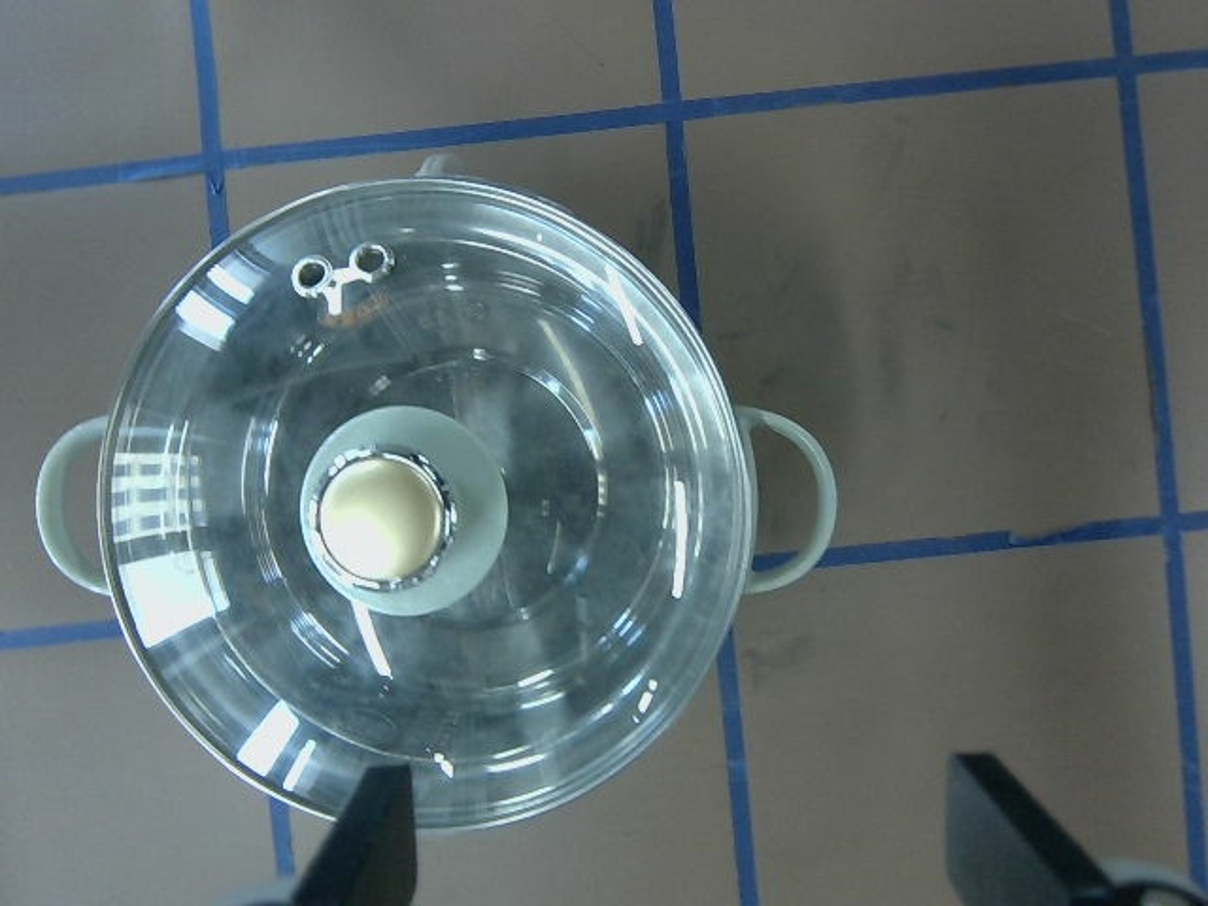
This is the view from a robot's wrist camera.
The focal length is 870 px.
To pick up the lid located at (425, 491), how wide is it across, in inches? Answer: 9.5
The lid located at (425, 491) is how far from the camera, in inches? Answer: 10.5
